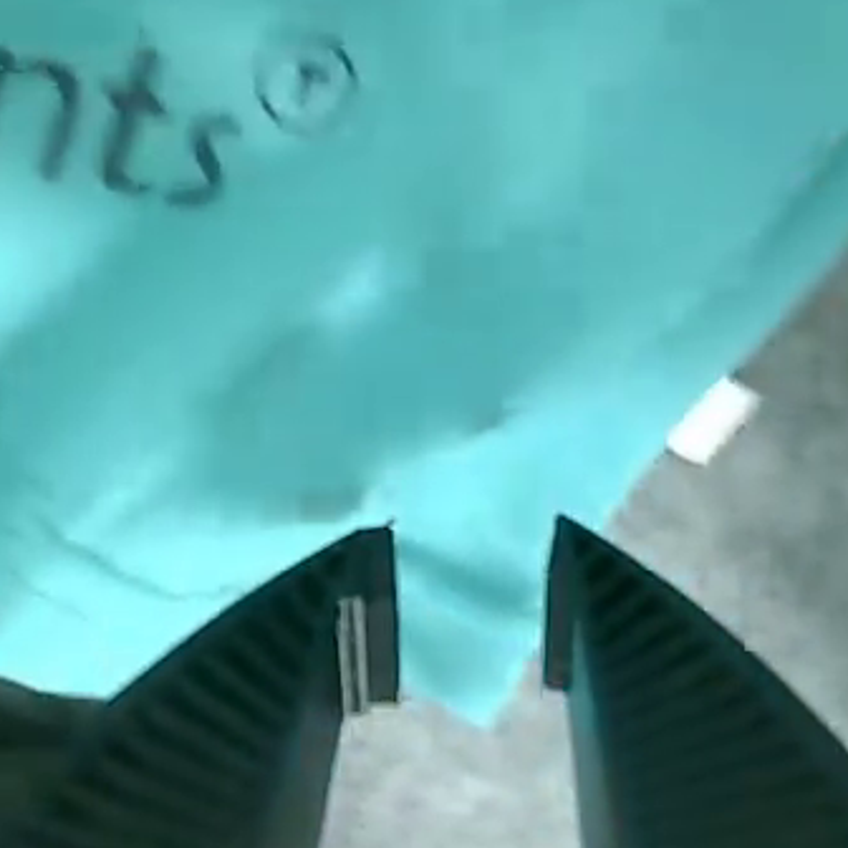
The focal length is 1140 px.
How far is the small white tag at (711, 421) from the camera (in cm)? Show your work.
True span: about 1.5 cm
Opposite edges: (680, 456), (745, 386)
Span in pixels = sqrt((745 - 680)^2 + (456 - 386)^2) = 96 px
Distance from the camera = focal length * true span / span in pixels = 1140 * 1.5 / 96 = 17.8 cm
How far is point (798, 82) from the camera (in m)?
0.151
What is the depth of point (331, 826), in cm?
20.8
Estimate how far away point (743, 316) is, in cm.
16.8
